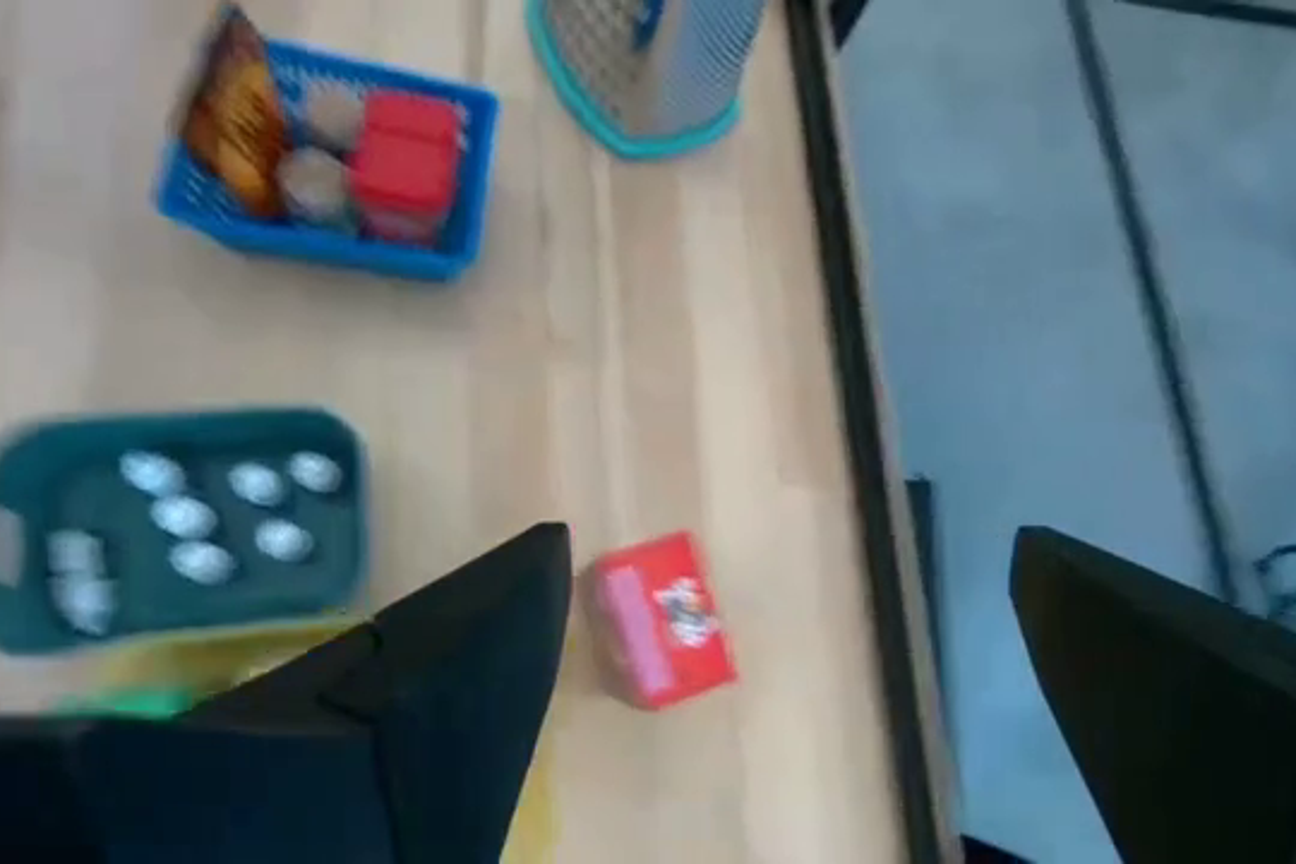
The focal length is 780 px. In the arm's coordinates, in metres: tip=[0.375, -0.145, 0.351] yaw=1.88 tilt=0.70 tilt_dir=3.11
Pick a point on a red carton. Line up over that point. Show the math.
Red carton: at (663, 634)
Where the gripper would land: (571, 642)
Offset right in the picture ≈ 0.029 m
Offset up in the picture ≈ -0.001 m
Picture right, in the arm's axes = (cos(yaw), sin(yaw)) = (cos(1.88), sin(1.88)) = (-0.304, 0.953)
Picture up, in the arm's axes = (-sin(yaw), cos(yaw)) = (-0.953, -0.304)
Move = offset right * picture right + offset up * picture up = 0.029 * (-0.304, 0.953) + (-0.001) * (-0.953, -0.304) = (-0.008, 0.028) m
Target = tip + move = (0.375, -0.145) + (-0.008, 0.028) = (0.367, -0.117) m
Distance to move = sqrt((-0.008)^2 + 0.028^2) = 0.029 m
Lined up before the move (within 0.02 m)? 0.029 >= 0.02, so no
